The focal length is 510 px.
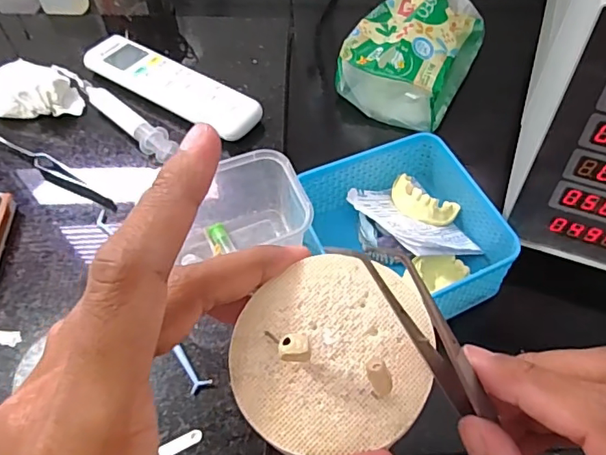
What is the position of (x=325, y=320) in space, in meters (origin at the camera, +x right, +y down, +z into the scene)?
(0.009, 0.032, 0.181)

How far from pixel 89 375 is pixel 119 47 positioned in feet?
1.482

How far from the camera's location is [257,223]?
0.409m

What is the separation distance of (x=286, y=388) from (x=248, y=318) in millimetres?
27

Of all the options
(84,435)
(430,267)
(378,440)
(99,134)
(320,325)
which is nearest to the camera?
(84,435)

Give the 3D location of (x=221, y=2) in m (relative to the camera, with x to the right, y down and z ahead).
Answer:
(-0.108, -0.308, 0.701)

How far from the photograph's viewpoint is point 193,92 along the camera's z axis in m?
0.476

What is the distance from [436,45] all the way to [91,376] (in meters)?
0.460

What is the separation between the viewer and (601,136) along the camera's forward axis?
0.298 m

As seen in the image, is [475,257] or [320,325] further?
[475,257]

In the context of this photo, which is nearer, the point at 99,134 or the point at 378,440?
the point at 378,440

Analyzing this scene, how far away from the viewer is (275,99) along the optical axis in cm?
48.8

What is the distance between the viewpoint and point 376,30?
520mm

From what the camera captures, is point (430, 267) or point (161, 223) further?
point (430, 267)

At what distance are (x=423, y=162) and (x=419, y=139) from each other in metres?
0.024

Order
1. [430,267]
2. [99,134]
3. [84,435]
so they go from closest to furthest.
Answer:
1. [84,435]
2. [430,267]
3. [99,134]

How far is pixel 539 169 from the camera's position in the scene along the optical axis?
1.064 feet

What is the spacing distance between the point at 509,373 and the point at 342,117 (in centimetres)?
40.6

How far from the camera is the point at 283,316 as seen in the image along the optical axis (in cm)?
18.3

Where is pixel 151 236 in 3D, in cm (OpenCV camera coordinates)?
(-3.6, 0.2, 13.2)

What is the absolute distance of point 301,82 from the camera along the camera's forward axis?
78.6 cm

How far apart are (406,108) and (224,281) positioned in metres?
0.357

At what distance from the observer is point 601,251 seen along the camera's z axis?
35.5 cm
